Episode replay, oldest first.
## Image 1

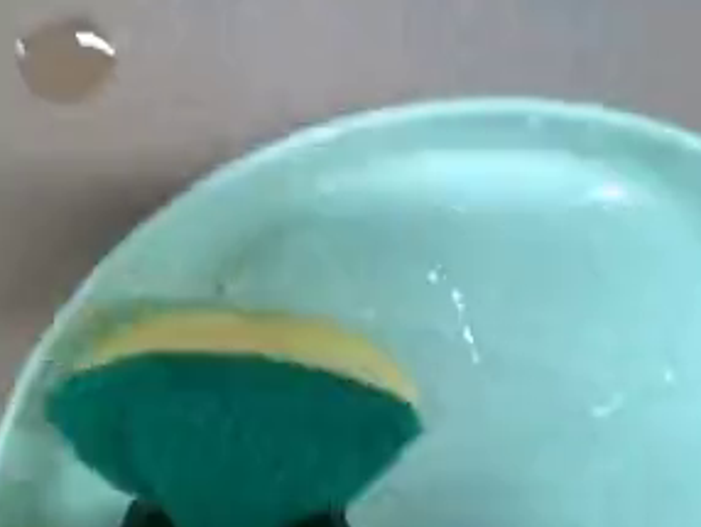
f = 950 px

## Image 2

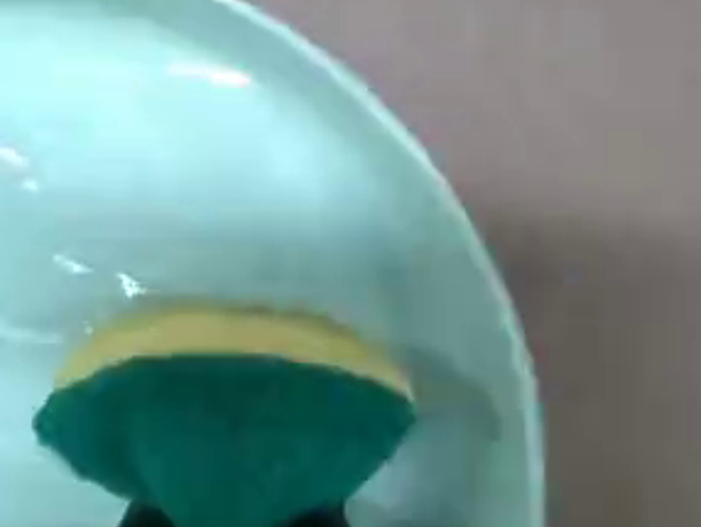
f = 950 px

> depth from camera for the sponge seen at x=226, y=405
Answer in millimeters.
133
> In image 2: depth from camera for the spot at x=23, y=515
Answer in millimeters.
174
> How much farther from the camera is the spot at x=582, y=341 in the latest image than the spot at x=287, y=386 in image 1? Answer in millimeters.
39
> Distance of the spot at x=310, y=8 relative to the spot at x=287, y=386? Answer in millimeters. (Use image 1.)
75
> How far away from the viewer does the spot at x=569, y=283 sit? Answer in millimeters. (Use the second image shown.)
171
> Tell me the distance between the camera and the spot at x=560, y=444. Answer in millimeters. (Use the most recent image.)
175
